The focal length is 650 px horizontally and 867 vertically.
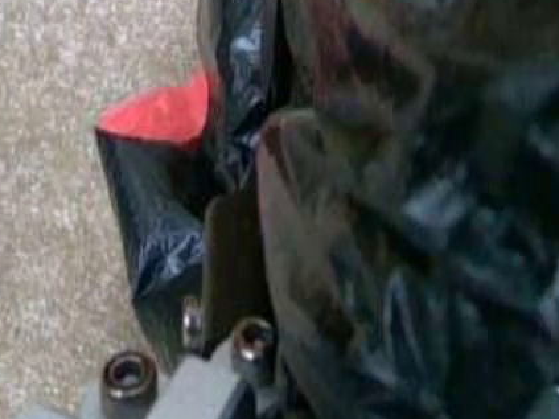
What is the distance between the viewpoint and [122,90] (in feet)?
0.994

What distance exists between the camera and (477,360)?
6.3 cm

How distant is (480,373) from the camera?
0.208 ft

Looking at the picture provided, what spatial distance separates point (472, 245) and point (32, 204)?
0.833 feet

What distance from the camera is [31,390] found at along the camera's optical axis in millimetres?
263

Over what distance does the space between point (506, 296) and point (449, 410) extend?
1.1 cm

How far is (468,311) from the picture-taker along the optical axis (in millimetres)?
62

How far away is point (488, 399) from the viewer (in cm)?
6.5

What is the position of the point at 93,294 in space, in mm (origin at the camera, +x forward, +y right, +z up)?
(279, -82, -28)

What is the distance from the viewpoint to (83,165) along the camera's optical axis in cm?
29.1

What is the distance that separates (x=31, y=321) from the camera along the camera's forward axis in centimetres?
26.9

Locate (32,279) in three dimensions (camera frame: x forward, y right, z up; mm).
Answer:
(273, -107, -23)

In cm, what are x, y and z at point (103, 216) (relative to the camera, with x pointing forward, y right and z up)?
(28.8, -8.0, -0.2)

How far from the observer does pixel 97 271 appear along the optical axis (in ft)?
0.923
